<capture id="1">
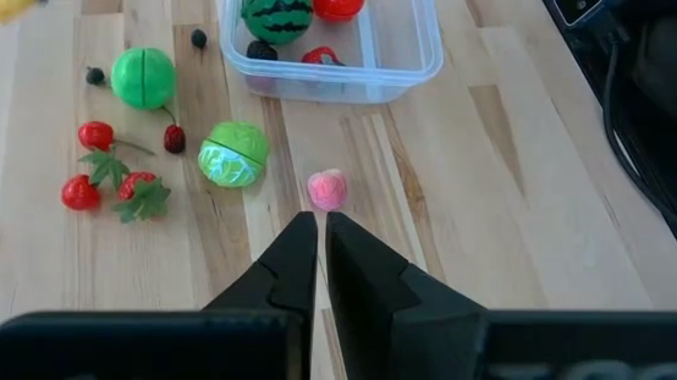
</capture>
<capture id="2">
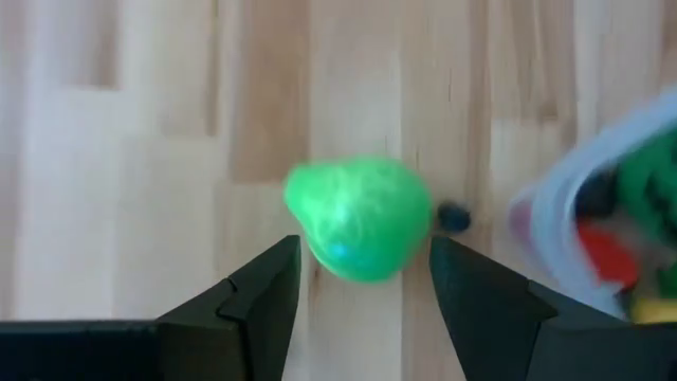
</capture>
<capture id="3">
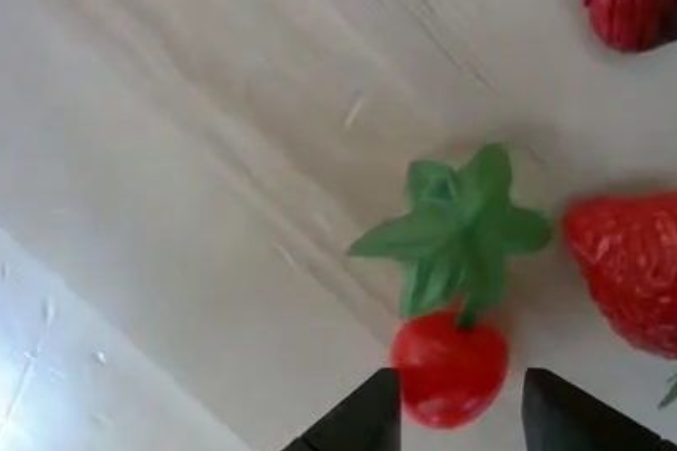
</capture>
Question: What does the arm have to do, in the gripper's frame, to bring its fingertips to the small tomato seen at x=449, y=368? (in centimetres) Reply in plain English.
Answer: 0.5 centimetres to the left, 0.4 centimetres up and 0.4 centimetres forward, gripper frame.

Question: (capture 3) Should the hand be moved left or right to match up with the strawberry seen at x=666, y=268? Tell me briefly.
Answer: Should be right.

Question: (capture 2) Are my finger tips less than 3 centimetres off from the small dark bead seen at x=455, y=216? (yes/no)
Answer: no

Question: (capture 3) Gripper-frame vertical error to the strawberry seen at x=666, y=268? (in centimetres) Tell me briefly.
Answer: About 2.8 centimetres up.

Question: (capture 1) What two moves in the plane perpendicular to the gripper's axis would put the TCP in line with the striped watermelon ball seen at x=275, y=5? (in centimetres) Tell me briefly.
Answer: Just 2.5 centimetres to the left and 6.7 centimetres up.

